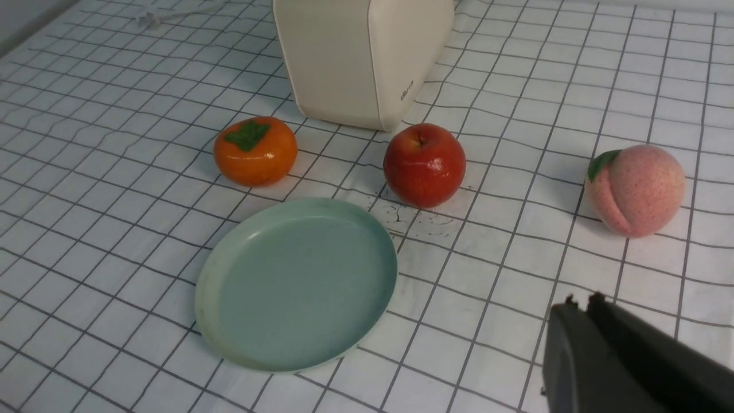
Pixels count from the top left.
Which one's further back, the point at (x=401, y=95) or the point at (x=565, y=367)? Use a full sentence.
Of the point at (x=401, y=95) and the point at (x=565, y=367), the camera is farther from the point at (x=401, y=95).

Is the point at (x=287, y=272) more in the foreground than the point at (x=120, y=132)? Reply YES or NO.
YES

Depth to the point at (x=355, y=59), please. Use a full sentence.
In this image, the depth of the point at (x=355, y=59) is roughly 51.3 centimeters.

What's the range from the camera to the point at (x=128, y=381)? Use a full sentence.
The distance between the camera and the point at (x=128, y=381) comes out to 44.9 centimeters.

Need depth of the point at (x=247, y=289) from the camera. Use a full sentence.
The depth of the point at (x=247, y=289) is 48.8 centimeters.

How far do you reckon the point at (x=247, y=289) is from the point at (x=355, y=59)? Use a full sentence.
From the point at (x=247, y=289) to the point at (x=355, y=59) it is 24.6 centimeters.

